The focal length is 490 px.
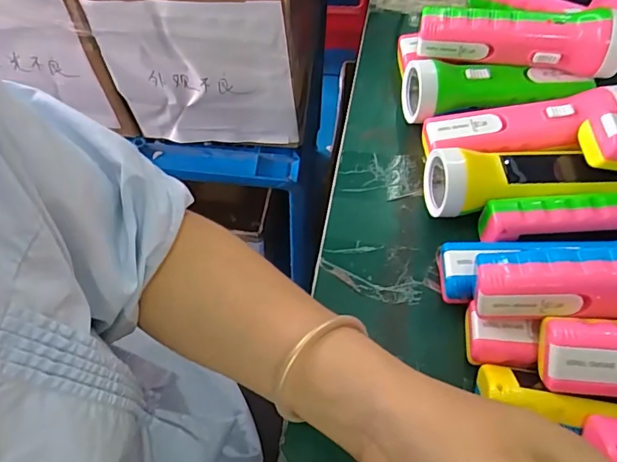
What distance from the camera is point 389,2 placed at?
518mm

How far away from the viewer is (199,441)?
359 millimetres

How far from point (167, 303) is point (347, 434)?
0.136 metres

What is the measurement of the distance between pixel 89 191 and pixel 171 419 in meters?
0.181

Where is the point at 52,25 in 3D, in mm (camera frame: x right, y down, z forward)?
(-271, -218, 515)

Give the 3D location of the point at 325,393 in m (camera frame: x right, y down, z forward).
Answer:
(0.008, 0.075, 0.226)

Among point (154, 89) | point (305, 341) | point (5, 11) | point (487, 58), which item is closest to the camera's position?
point (305, 341)

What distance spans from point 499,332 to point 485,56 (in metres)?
0.237

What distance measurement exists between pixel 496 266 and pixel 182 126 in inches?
18.35

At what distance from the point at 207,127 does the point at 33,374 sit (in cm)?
48.5

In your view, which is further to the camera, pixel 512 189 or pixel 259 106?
pixel 259 106

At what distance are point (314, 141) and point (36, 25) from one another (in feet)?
2.759

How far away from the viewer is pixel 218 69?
0.538 metres

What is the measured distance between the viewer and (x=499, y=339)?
0.317 m

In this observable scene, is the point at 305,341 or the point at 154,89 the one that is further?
the point at 154,89

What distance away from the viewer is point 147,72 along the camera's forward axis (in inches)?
22.09

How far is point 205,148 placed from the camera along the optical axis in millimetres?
663

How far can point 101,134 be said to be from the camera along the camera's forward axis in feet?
0.900

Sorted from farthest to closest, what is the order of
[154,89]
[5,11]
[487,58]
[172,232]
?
[154,89], [5,11], [487,58], [172,232]

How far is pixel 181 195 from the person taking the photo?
0.305 metres

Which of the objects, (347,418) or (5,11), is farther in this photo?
(5,11)

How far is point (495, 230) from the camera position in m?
0.351

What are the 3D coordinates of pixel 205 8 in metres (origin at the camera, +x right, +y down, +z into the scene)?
(-0.101, -0.217, 0.475)
